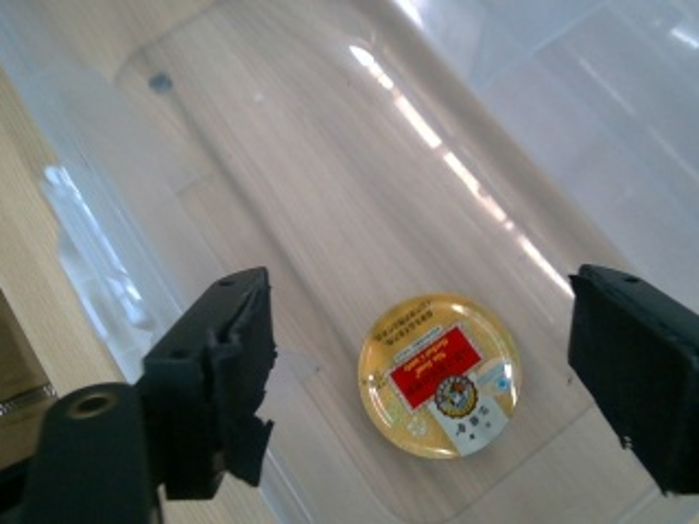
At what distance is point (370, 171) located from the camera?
0.254 metres

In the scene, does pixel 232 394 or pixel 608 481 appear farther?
pixel 608 481

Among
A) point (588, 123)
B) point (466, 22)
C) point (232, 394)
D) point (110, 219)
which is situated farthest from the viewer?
point (466, 22)

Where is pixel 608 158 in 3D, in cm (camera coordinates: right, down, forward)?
(13.7, -5.5, 24.2)

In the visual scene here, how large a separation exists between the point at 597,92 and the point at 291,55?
0.174m

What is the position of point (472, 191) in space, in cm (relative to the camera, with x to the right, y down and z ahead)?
(6.5, -3.7, 24.5)

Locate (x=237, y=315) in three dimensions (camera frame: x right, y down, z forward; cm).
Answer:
(-1.9, 0.9, 8.1)

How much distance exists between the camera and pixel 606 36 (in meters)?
0.260

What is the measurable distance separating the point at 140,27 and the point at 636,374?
32.1 centimetres

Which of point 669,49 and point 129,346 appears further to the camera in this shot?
point 669,49

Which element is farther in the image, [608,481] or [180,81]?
[180,81]

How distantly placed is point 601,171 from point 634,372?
19.8cm

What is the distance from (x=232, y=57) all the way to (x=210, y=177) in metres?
0.076

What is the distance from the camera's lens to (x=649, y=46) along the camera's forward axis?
0.256m

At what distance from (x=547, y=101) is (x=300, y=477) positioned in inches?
9.12

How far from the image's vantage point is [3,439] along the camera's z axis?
26.4 cm

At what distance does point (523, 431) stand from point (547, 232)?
0.322 ft

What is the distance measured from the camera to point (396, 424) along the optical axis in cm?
19.7

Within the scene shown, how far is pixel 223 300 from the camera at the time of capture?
8.4 cm

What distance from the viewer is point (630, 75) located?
9.96 inches

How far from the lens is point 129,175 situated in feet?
0.883

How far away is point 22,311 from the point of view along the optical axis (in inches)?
10.09

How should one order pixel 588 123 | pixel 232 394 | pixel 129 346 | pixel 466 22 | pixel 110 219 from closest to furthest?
pixel 232 394 < pixel 110 219 < pixel 129 346 < pixel 588 123 < pixel 466 22
